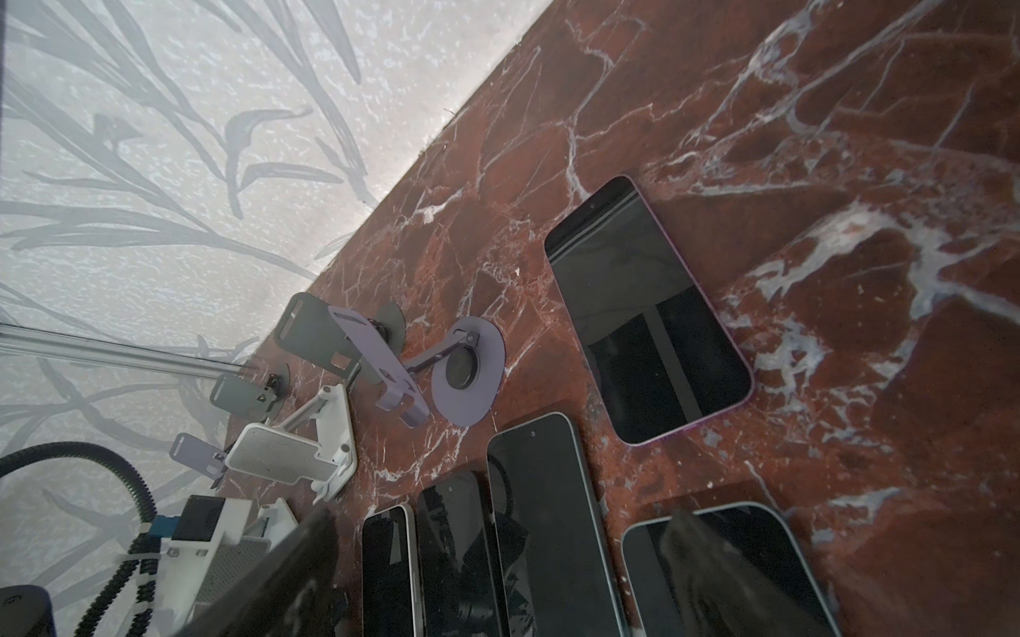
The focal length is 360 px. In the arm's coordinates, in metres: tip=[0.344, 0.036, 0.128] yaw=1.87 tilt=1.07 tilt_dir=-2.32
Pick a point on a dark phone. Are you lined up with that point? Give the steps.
Dark phone: at (462, 589)
Spot straight below the gripper: (667, 508)
Error right in the picture ≈ -0.139 m
Error up in the picture ≈ -0.050 m
Picture right, in the arm's axes = (cos(yaw), sin(yaw)) = (cos(1.87), sin(1.87)) = (-0.295, 0.956)
Picture up, in the arm's axes = (-sin(yaw), cos(yaw)) = (-0.956, -0.295)
Move = error right * picture right + error up * picture up = -0.139 * (-0.295, 0.956) + (-0.050) * (-0.956, -0.295) = (0.089, -0.118) m
Target = tip + move = (0.344, 0.036) + (0.089, -0.118) = (0.433, -0.082) m
Length of the move = sqrt(0.089^2 + (-0.118)^2) = 0.148 m
Lined up (within 0.02 m)? 0.148 >= 0.02, so no
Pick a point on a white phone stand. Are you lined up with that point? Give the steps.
White phone stand: at (271, 454)
Spot straight below the gripper: (667, 508)
Error right in the picture ≈ -0.335 m
Error up in the picture ≈ 0.034 m
Picture right, in the arm's axes = (cos(yaw), sin(yaw)) = (cos(1.87), sin(1.87)) = (-0.295, 0.956)
Picture up, in the arm's axes = (-sin(yaw), cos(yaw)) = (-0.956, -0.295)
Move = error right * picture right + error up * picture up = -0.335 * (-0.295, 0.956) + 0.034 * (-0.956, -0.295) = (0.066, -0.330) m
Target = tip + move = (0.344, 0.036) + (0.066, -0.330) = (0.410, -0.294) m
Length of the move = sqrt(0.066^2 + (-0.330)^2) = 0.337 m
Lined up (within 0.02 m)? 0.337 >= 0.02, so no
